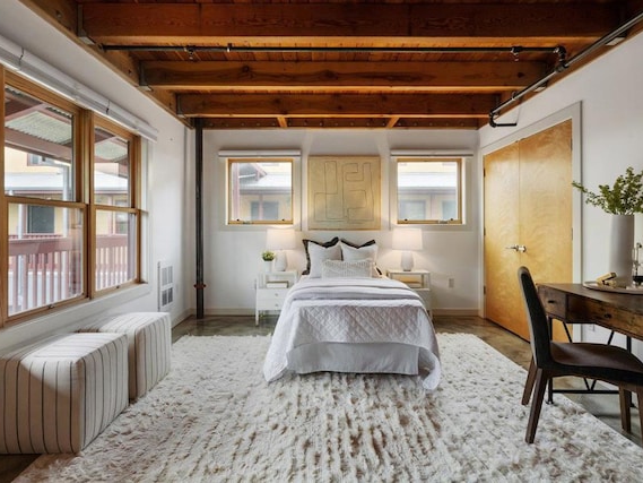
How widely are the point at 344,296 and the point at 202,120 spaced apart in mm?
3332

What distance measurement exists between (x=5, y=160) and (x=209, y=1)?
1721 mm

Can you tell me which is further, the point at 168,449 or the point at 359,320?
the point at 359,320

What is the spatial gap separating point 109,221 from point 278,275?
2.03 metres

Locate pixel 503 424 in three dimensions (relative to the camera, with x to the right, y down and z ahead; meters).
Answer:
(1.07, 1.08, 2.11)

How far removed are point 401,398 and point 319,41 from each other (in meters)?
2.66

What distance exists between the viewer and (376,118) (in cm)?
484

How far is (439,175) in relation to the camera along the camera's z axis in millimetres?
5059

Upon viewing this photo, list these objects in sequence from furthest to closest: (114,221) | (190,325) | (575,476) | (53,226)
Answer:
(190,325)
(114,221)
(53,226)
(575,476)

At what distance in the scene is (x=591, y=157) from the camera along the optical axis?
115 inches

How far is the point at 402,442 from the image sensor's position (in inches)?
76.2

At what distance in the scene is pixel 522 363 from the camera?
3139mm

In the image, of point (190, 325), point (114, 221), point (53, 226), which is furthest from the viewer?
point (190, 325)

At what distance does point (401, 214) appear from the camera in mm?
5029

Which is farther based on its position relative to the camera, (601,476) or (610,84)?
(610,84)

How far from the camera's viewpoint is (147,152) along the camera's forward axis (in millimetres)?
3710

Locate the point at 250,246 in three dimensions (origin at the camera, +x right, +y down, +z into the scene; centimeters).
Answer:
(-99, 6, 495)

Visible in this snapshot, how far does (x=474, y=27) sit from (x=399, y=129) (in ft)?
7.58

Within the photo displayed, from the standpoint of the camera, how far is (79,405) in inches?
71.8

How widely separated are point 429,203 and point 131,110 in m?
3.78

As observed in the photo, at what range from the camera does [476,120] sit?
16.0 feet

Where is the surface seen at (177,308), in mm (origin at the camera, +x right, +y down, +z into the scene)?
(-1824, 847, 4530)

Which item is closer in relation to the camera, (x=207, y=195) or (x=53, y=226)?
(x=53, y=226)
